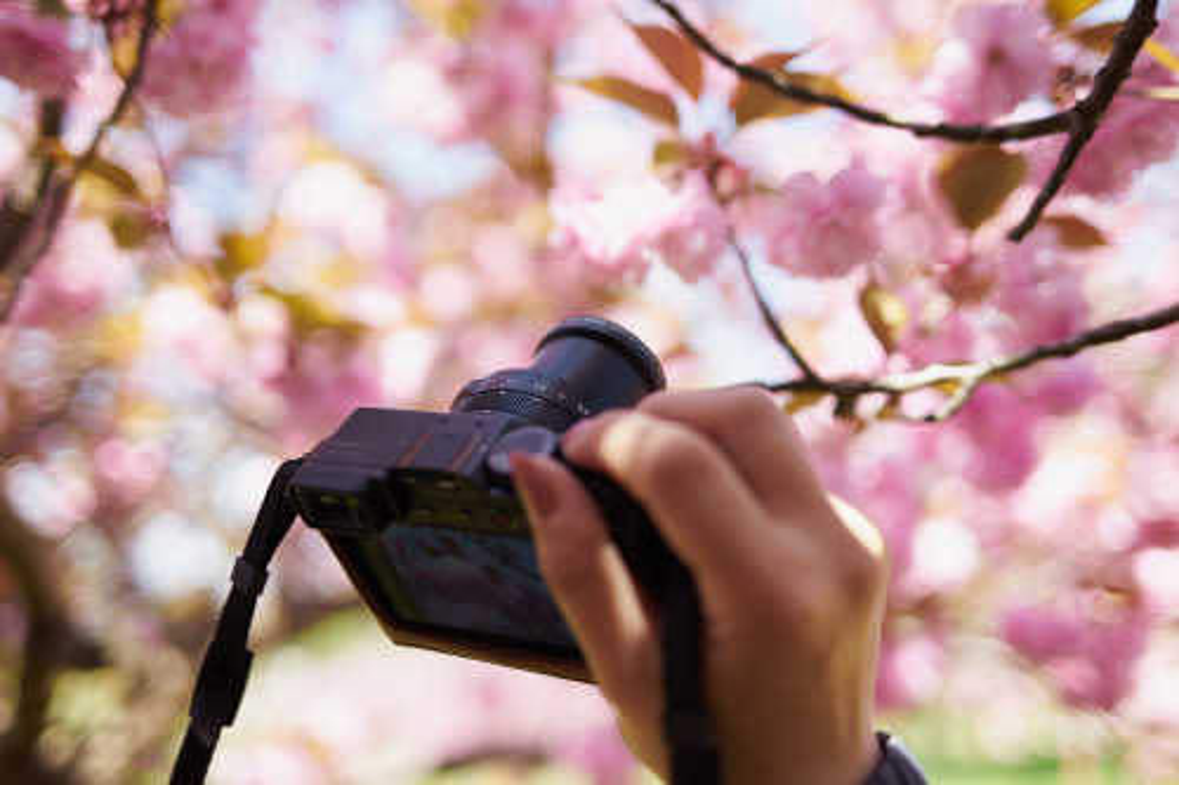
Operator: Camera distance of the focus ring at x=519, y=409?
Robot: 293 mm
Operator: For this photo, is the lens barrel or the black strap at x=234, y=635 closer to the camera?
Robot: The black strap
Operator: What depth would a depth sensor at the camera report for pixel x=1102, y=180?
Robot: 365 mm
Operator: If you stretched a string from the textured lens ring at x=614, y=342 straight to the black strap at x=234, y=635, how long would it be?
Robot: 123 mm
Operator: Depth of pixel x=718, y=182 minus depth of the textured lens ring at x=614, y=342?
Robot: 107 mm
